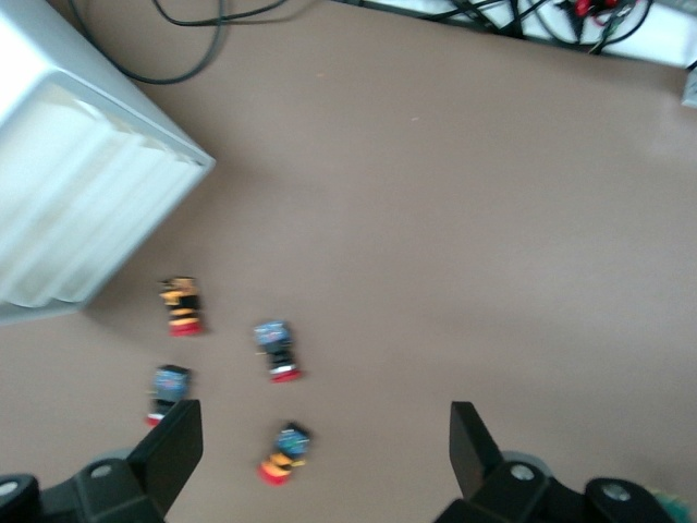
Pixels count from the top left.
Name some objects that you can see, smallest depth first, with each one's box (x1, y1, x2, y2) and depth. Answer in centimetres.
small toy figure: [258, 422, 310, 486], 54.2 cm
small toy figure: [255, 320, 301, 382], 54.5 cm
small toy figure: [160, 277, 203, 337], 54.5 cm
small toy figure: [146, 365, 191, 426], 55.4 cm

